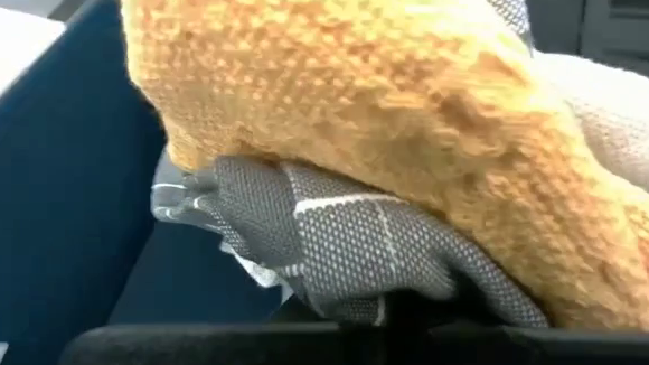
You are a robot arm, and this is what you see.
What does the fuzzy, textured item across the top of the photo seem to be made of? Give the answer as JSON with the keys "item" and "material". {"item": "fuzzy textured item", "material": "knitted or woven yarn"}
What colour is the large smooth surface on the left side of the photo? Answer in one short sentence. It is dark blue.
Estimate the distance from the camera to the orange knitted towel at (383, 110). I need it in cm. 6.7 centimetres or so.
Give me the depth of the point at (407, 43). I need it in cm. Roughly 6.4 centimetres.
Estimate depth: the grey white-lined cloth at (338, 239). I need it in cm. 6.9 centimetres from the camera.
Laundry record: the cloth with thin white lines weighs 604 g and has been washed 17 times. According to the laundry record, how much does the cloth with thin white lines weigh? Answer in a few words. It weighs 604 g.
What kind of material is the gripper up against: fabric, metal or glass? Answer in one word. Fabric
